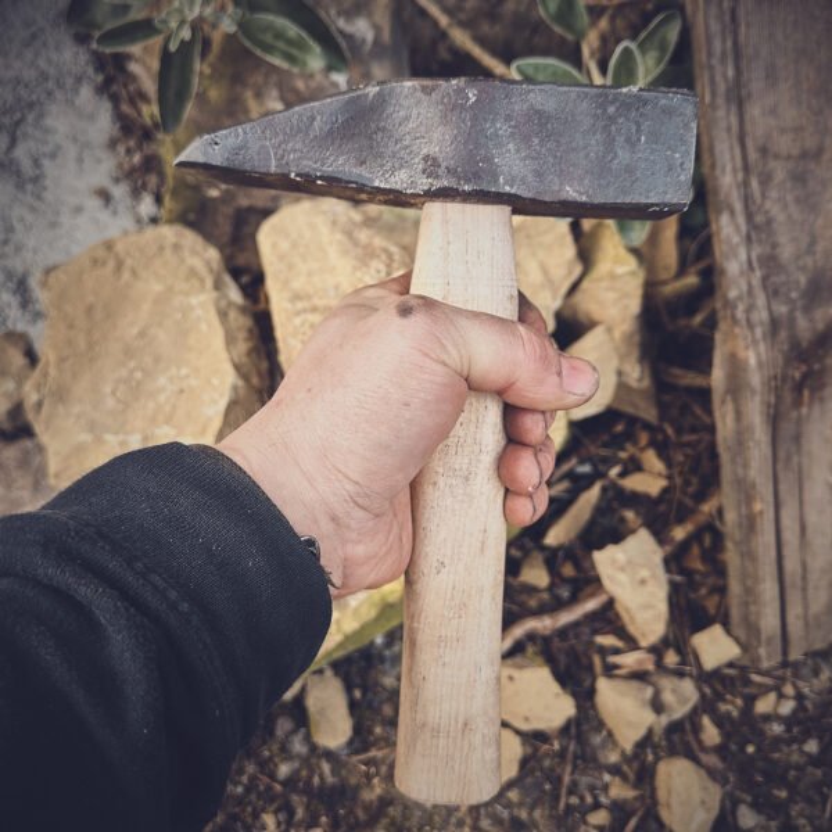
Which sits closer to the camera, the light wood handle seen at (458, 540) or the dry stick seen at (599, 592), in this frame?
light wood handle

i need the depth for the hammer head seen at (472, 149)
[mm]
380

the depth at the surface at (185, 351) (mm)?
523

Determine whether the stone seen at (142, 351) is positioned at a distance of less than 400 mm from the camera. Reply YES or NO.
NO

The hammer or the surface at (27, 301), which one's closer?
hammer

